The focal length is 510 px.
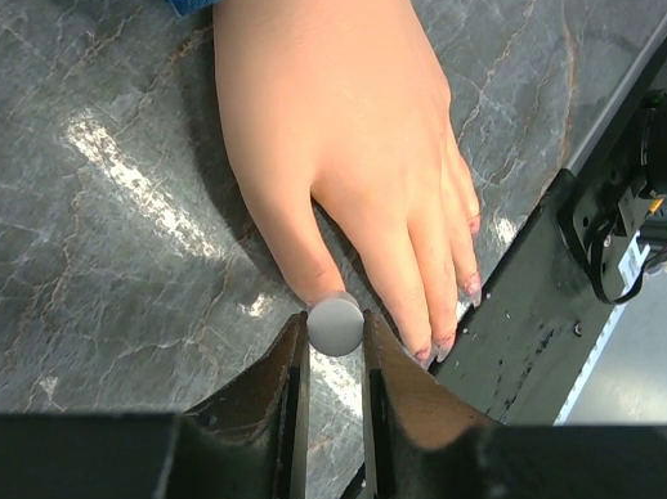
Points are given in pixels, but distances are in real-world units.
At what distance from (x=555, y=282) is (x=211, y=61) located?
0.224 m

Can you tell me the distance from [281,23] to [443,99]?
69mm

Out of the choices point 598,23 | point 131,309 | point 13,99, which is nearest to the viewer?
point 13,99

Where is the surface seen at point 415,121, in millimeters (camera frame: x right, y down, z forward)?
(26, -40, 159)

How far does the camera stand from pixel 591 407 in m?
0.338

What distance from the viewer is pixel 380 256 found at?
0.172 m

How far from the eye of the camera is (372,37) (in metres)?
0.144

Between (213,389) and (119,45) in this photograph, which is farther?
(213,389)

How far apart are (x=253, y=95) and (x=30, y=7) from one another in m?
0.058

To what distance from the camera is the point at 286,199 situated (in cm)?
15.0

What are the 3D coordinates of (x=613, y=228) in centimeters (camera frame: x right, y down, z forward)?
(16.5, -1.3, 29.3)

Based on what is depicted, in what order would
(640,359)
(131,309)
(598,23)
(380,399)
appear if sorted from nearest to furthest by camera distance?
1. (380,399)
2. (131,309)
3. (598,23)
4. (640,359)

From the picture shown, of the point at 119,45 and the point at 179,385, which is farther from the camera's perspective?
the point at 179,385

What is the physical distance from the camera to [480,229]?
0.803 ft

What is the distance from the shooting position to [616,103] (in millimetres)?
310

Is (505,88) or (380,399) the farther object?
(505,88)

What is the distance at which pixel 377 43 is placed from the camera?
0.146 meters

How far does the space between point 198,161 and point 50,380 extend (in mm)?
75

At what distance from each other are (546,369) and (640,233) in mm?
144

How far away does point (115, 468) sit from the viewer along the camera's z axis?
0.119ft

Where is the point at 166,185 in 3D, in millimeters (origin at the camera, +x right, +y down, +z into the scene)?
(-50, -19, 152)

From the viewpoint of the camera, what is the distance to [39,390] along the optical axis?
0.448ft

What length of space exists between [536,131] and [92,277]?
22.3 cm
